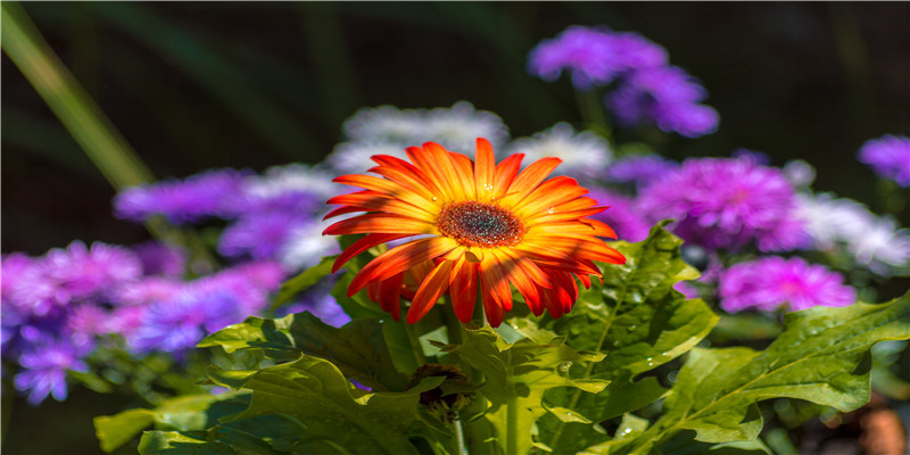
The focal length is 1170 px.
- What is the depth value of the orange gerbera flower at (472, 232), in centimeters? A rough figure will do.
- 33cm
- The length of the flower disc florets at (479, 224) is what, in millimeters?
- 25mm
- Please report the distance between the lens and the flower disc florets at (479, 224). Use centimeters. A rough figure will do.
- 33cm
